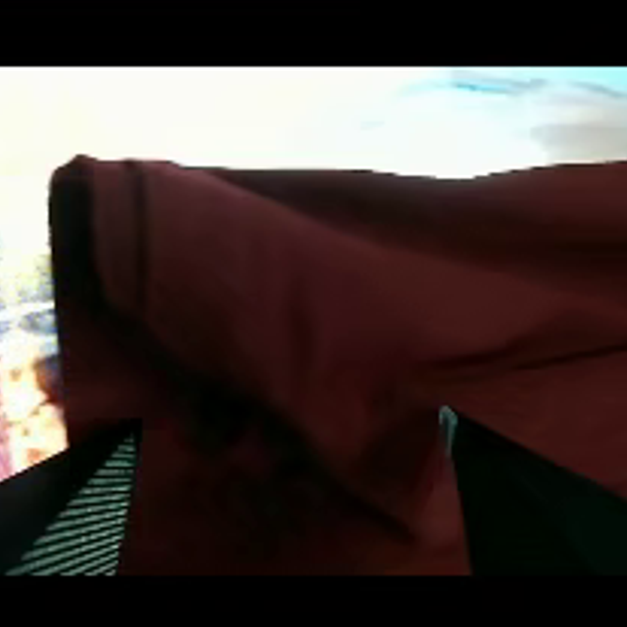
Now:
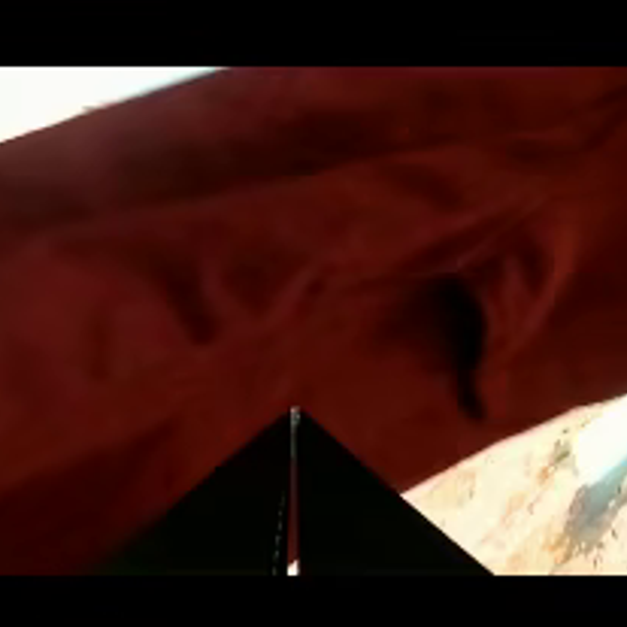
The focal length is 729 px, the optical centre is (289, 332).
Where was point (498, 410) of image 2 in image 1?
out of view
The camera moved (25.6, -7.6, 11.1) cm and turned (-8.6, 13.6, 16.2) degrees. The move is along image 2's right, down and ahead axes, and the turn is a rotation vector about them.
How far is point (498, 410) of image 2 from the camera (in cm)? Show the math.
In image 1: out of view, so can't triangulate
Depth ≈ 29.0 cm
